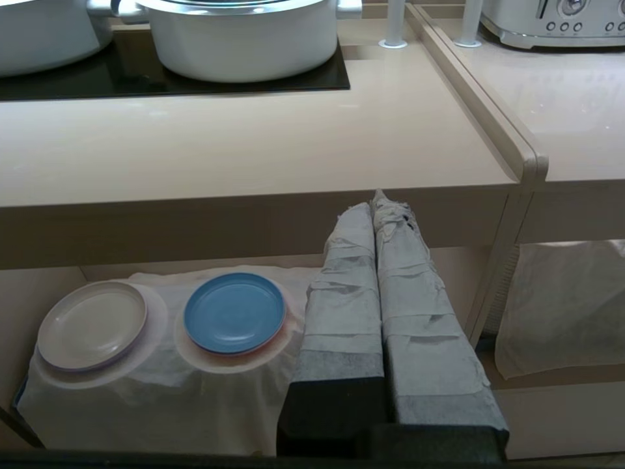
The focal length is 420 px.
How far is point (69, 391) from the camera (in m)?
0.742
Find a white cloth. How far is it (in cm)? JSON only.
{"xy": [624, 300], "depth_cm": 80.7}
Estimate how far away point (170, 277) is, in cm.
94.8
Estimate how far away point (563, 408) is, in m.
0.885
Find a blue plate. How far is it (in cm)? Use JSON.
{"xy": [234, 314], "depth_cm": 84.6}
